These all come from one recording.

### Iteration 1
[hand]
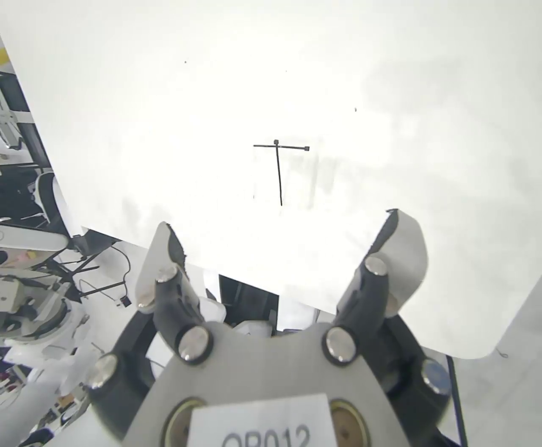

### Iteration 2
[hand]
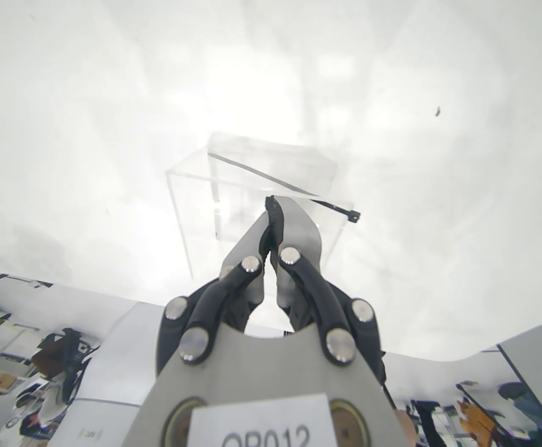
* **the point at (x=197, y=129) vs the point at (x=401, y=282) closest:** The point at (x=197, y=129)
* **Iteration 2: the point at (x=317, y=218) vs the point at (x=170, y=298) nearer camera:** The point at (x=317, y=218)
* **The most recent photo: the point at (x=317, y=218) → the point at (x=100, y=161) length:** 6.8 inches
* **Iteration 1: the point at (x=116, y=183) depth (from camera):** 17.2 inches
